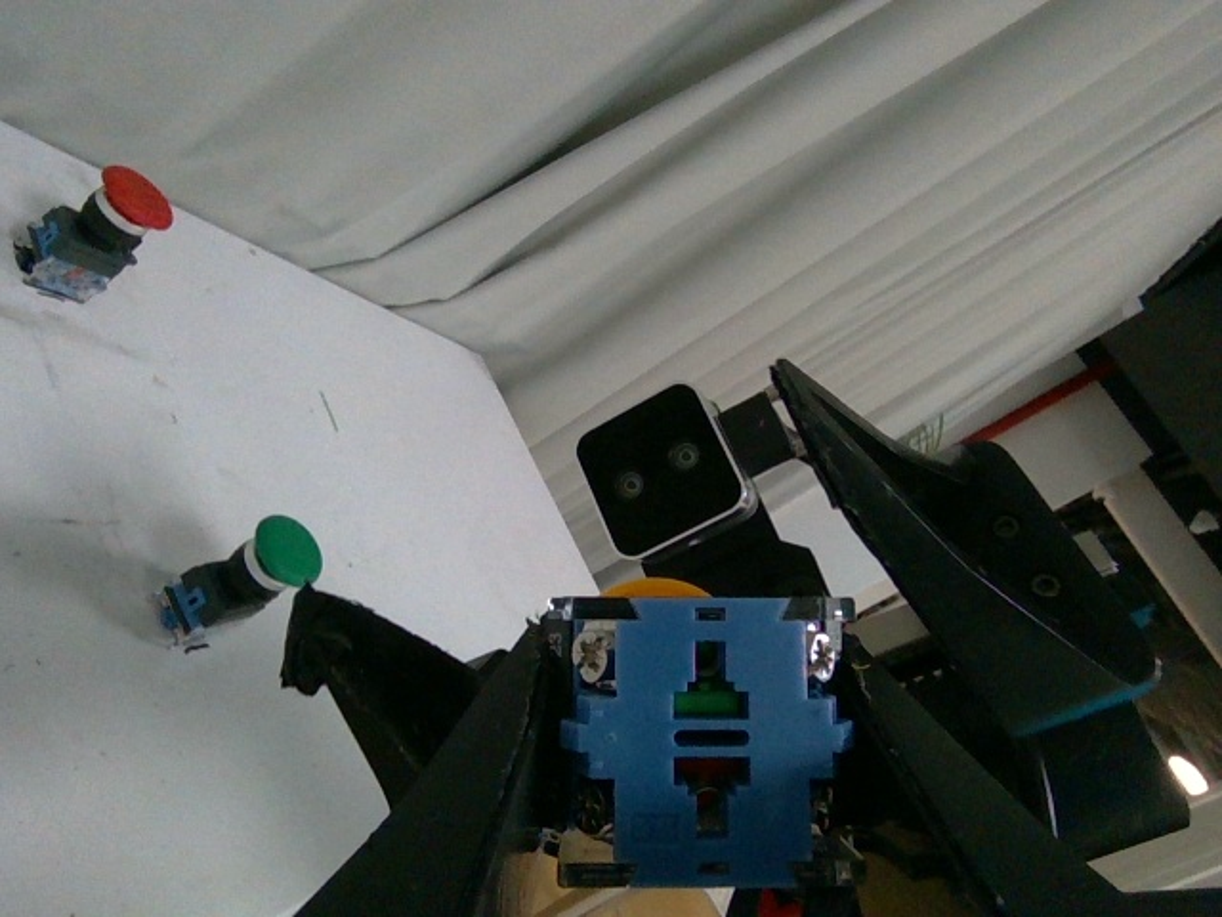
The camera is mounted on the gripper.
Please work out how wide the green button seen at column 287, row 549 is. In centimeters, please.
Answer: approximately 3.1 cm
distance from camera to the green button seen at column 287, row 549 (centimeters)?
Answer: approximately 35.7 cm
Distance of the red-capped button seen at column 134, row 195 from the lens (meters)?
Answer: approximately 0.395 m
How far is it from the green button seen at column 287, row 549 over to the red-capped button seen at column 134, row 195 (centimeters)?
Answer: approximately 20.9 cm
